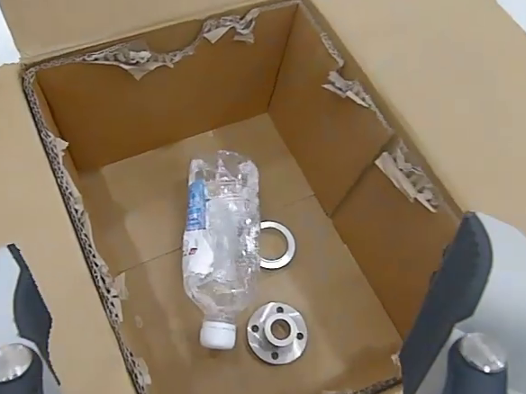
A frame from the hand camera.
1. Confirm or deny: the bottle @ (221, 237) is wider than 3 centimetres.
yes
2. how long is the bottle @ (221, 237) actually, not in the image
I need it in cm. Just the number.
17.5
